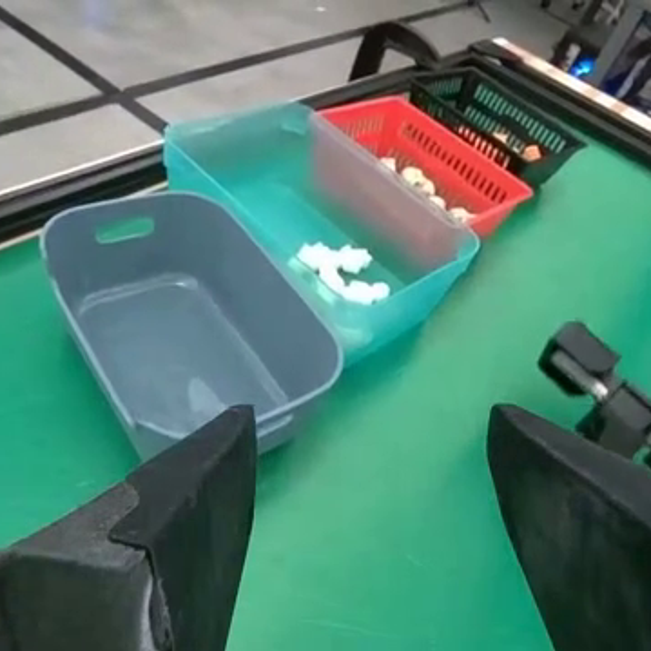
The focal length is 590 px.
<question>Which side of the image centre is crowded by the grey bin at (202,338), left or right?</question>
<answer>left</answer>
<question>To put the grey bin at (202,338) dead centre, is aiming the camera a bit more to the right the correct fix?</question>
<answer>no</answer>
